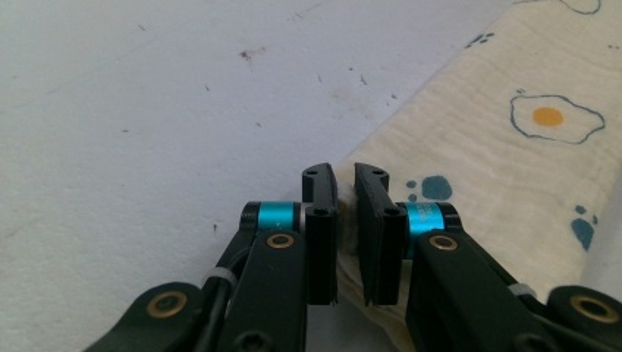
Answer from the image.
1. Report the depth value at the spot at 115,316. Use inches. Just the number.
3.8
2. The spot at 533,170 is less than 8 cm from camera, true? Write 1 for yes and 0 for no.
0
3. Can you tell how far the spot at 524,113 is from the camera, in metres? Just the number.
0.136
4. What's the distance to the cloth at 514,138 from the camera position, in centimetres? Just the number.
12.4
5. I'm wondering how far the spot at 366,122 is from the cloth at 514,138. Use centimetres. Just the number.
5.9
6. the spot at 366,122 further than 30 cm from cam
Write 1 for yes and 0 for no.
0
